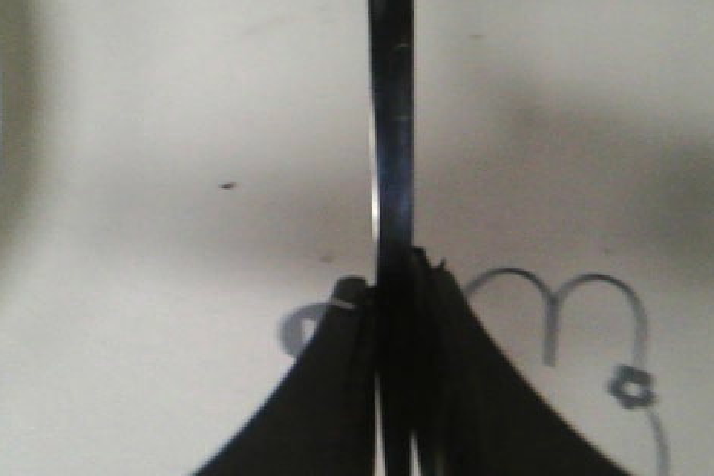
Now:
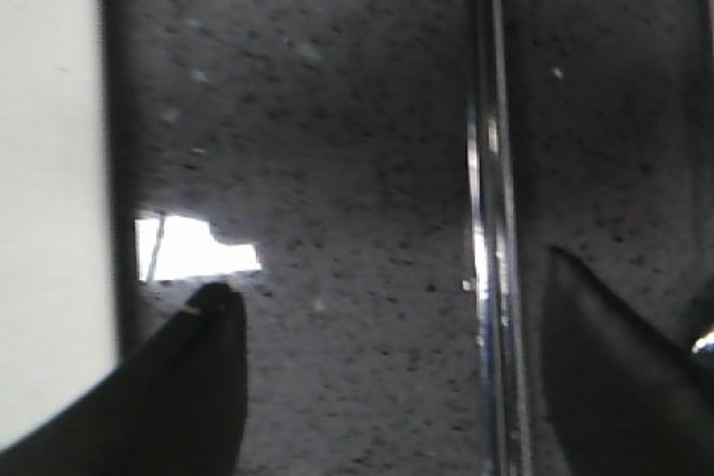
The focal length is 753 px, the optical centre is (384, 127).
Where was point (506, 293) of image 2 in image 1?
out of view
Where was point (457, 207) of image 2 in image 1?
out of view
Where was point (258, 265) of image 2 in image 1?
out of view
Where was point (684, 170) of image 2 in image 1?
out of view
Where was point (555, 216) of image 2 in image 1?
out of view
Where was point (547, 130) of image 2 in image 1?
out of view
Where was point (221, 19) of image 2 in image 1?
out of view
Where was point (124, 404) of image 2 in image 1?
on the gripper
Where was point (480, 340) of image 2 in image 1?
out of view
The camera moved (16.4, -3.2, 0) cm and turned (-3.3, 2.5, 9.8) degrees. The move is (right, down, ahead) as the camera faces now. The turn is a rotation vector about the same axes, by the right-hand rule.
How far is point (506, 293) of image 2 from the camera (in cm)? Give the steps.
Match in image 1: out of view, so can't triangulate
Estimated depth ≈ 20.9 cm
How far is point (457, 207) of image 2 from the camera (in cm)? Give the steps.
Match in image 1: out of view, so can't triangulate
Estimated depth ≈ 20.5 cm
